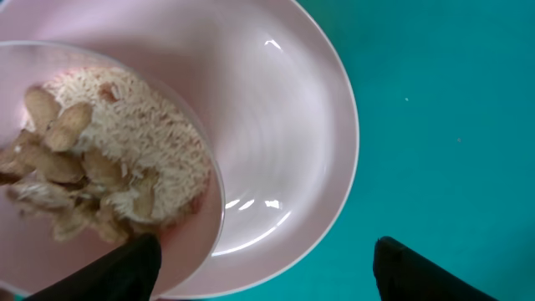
In the gripper's frame, the white plate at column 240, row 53 sits relative to its pointing line, up or down, at 2.2 inches up.
The forward offset of the white plate from the gripper's fingertips along the tool axis is 2.9 inches.
The lateral shift required before the jaws line up with the white plate is 0.5 inches left.
